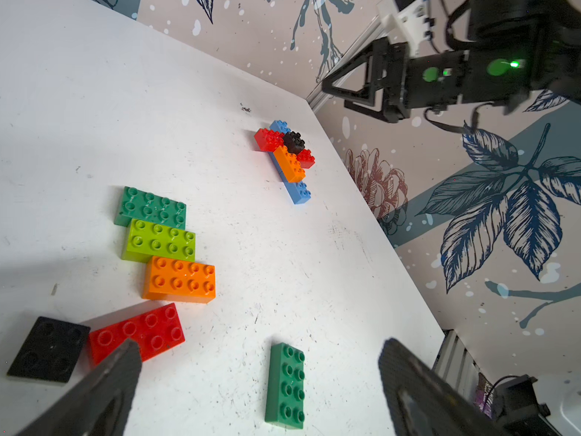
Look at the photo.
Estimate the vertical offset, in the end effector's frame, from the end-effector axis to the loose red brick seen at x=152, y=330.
down by 81 millimeters
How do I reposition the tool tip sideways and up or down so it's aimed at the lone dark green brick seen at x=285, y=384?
right by 25 millimeters / down by 164 millimeters
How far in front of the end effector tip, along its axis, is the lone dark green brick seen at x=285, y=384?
82 millimeters
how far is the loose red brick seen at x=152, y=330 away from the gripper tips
138 millimeters
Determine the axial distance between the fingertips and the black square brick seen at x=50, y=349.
39 millimeters
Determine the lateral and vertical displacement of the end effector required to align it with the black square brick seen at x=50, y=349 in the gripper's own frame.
left by 130 millimeters / down by 55 millimeters
